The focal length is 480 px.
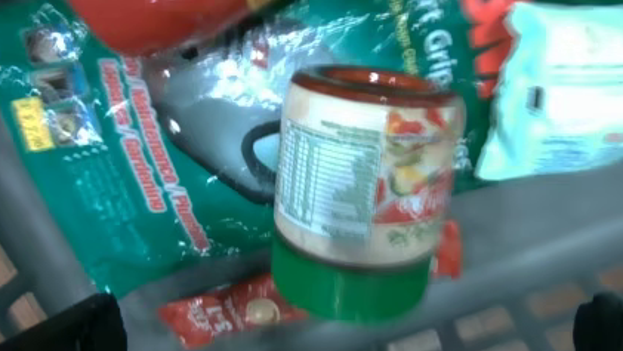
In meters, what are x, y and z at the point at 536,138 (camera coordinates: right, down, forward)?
(0.091, -0.015, 0.186)

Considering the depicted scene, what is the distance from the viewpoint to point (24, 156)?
0.215m

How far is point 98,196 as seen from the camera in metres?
0.218

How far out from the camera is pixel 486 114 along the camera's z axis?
0.671 feet

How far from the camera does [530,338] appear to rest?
0.210 m

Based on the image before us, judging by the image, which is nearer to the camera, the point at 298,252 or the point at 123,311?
the point at 298,252

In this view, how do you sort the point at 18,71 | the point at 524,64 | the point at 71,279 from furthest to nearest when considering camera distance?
1. the point at 71,279
2. the point at 18,71
3. the point at 524,64

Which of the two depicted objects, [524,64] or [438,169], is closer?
[438,169]

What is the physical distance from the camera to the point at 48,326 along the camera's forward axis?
0.082 meters

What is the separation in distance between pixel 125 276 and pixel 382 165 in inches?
5.75

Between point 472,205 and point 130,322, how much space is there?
18.4 cm

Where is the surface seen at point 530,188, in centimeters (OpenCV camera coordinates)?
(10.8, 0.7, 22.7)

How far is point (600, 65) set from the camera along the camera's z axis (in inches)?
6.80

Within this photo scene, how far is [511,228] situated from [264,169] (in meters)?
0.126

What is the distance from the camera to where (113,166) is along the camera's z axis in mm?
213

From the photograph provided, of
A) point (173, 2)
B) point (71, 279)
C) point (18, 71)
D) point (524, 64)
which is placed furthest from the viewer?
point (71, 279)

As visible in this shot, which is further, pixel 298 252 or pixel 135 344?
pixel 135 344

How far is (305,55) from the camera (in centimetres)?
20.1

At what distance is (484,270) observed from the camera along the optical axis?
9.43 inches

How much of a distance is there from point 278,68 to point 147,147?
2.57 inches

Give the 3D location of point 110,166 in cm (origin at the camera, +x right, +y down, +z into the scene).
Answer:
(-8.5, -0.4, 21.3)

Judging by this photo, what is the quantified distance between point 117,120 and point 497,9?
0.543 feet

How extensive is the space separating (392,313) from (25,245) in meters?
0.179
